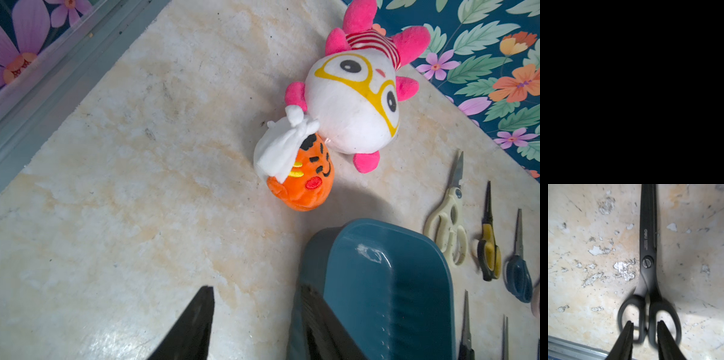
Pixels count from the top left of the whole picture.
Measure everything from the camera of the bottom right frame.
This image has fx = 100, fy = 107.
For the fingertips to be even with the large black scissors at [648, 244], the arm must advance 2cm.
